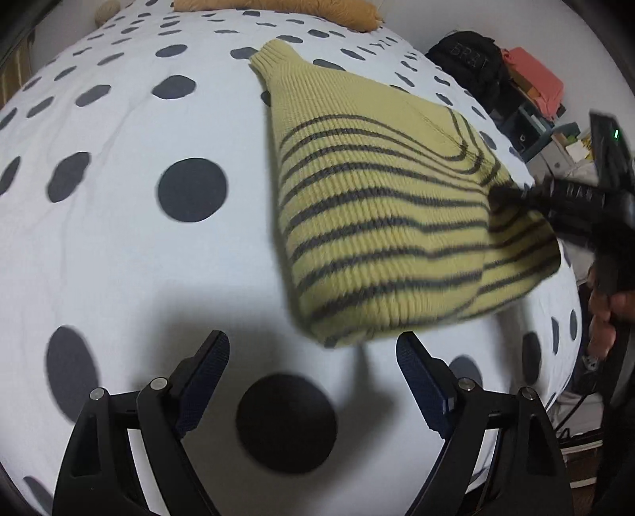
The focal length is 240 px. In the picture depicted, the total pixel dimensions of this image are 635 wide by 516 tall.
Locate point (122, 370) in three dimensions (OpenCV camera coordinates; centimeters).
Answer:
(-10.3, 5.6, 9.1)

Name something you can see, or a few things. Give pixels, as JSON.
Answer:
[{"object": "sweater", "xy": [380, 222]}, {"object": "bedcover", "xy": [118, 246]}]

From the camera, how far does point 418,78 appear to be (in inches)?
17.76

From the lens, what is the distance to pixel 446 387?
66 millimetres

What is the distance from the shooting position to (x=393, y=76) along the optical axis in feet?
1.234

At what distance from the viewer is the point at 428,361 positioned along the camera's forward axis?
0.081 metres

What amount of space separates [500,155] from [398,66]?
1.116ft

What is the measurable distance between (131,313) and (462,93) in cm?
96.4

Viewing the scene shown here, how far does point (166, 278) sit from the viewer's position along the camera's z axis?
119 millimetres

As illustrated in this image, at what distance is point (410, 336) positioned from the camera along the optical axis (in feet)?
0.319

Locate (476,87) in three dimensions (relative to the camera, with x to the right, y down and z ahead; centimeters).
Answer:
(97.4, -107.2, 90.8)

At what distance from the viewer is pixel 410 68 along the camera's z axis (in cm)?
48.5

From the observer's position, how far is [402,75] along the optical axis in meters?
0.409
